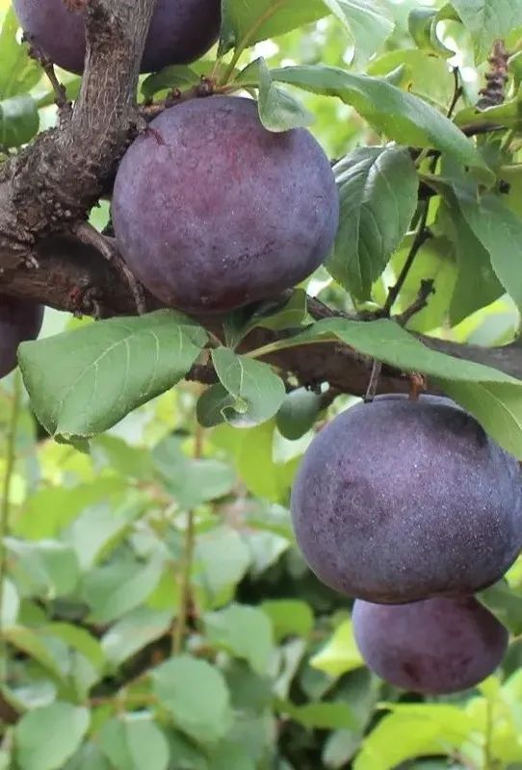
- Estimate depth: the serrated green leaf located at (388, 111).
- roughly 40.9 centimetres
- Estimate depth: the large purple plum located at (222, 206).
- roughly 39.5 centimetres
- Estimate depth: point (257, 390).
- roughly 39.4 centimetres
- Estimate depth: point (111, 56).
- roughly 39.8 centimetres
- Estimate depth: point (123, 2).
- roughly 39.4 centimetres
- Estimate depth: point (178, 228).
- roughly 39.6 centimetres
